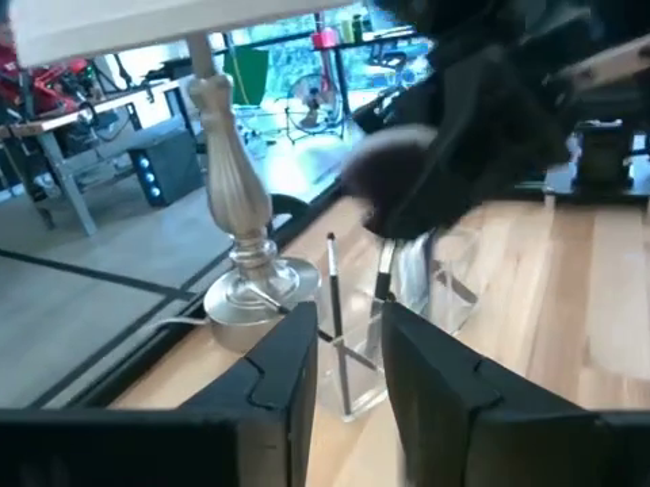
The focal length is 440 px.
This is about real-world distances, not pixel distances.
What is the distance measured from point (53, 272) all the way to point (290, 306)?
296.2 cm

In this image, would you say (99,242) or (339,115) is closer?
(99,242)

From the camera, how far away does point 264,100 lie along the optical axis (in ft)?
16.469

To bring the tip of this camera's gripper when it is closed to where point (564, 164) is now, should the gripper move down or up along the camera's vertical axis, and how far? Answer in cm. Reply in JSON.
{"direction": "up", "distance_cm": 5.3}

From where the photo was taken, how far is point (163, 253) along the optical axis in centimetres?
274.6

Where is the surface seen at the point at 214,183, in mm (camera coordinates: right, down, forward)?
(-101, -55, 396)

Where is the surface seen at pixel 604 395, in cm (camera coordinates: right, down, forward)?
(19.7, 10.8, 31.1)

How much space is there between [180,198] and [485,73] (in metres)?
3.662

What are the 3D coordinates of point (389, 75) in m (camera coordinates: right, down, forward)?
(0.650, -1.711, 4.476)

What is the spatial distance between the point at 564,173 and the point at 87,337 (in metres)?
2.149

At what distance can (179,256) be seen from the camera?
2.663 meters

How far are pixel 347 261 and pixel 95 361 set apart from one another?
1774mm

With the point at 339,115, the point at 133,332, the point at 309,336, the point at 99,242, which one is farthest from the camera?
the point at 339,115

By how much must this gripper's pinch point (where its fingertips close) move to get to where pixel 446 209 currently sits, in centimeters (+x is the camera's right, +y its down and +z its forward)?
(4.4, -3.5, 7.5)

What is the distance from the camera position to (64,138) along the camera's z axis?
10.795 feet

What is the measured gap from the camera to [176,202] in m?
3.571

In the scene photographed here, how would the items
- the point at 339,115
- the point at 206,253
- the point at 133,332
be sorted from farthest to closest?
the point at 339,115 > the point at 206,253 > the point at 133,332

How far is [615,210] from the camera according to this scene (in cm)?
53.0

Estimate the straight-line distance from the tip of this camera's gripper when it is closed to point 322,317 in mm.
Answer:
343

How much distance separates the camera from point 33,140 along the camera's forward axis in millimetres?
3109

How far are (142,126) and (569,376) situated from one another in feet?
13.458

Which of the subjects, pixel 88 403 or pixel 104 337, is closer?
pixel 88 403

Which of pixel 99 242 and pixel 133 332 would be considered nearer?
pixel 133 332

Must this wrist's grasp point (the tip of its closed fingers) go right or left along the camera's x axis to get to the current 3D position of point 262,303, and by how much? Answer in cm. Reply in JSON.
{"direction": "left", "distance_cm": 6.9}

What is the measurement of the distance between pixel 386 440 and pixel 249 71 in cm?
519.9

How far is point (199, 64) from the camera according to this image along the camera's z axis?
0.354 metres

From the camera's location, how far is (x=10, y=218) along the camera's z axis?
4.038 m
